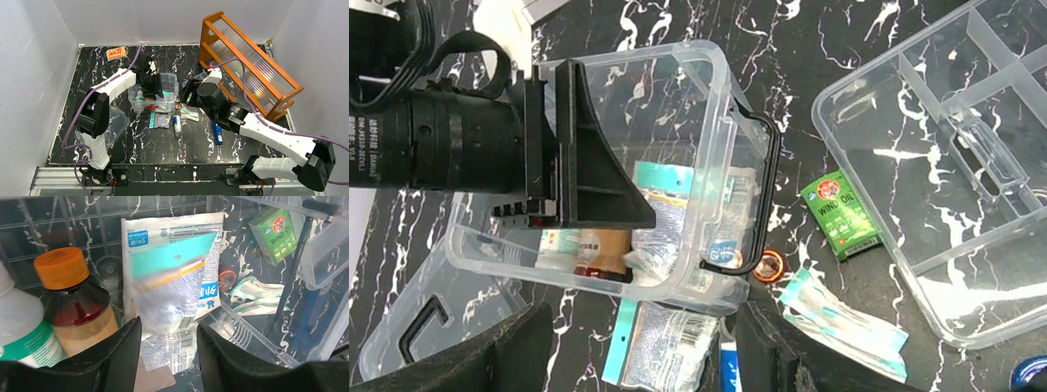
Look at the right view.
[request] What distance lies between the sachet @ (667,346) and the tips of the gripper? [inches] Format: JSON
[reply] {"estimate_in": 9.1}
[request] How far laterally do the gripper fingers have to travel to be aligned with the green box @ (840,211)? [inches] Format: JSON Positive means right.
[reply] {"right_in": 5.1}
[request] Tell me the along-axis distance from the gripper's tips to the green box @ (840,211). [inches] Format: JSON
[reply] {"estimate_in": 5.8}
